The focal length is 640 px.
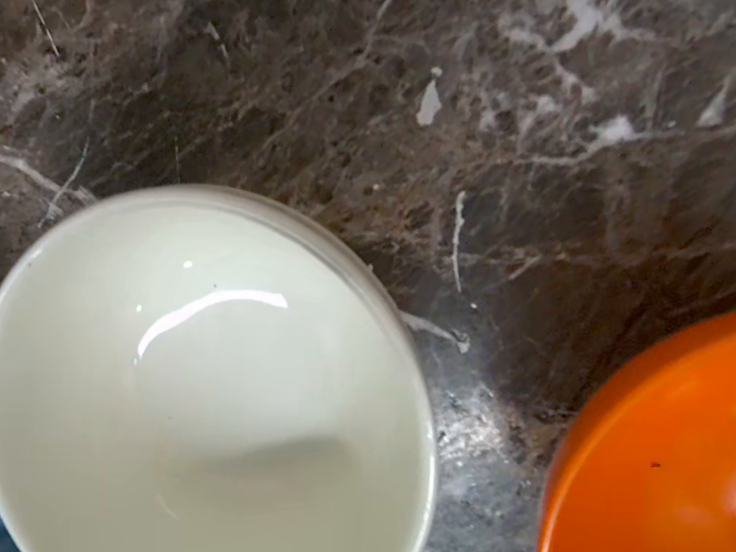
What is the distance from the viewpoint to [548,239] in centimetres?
19.2

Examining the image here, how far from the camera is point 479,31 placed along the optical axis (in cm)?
18.1

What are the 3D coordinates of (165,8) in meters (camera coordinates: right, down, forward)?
(-0.062, -0.076, 0.182)

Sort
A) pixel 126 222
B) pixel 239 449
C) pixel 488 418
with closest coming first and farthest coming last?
1. pixel 126 222
2. pixel 239 449
3. pixel 488 418

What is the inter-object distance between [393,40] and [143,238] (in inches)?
3.49

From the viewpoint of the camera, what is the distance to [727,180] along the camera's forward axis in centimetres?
18.7

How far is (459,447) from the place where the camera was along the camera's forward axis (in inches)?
8.20

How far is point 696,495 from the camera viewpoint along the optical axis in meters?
0.193

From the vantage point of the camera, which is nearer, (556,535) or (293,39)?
(556,535)

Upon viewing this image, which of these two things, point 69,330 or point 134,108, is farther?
point 134,108

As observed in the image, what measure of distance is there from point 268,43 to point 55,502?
13.6 centimetres

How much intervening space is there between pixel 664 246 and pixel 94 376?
0.520 ft

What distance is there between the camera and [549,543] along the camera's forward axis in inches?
5.98

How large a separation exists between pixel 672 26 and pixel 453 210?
0.068 meters

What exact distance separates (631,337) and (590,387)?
0.017m

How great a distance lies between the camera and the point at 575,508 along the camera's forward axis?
16.0 cm

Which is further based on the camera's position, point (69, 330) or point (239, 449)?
point (239, 449)

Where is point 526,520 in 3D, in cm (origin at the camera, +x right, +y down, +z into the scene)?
(4.6, 7.1, 21.2)

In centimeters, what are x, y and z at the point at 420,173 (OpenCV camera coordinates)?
(1.3, -2.8, 19.0)

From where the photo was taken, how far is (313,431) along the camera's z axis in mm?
177

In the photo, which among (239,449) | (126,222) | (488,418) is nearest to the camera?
(126,222)

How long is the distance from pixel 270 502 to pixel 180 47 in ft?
0.420

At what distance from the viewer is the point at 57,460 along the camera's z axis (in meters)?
0.161
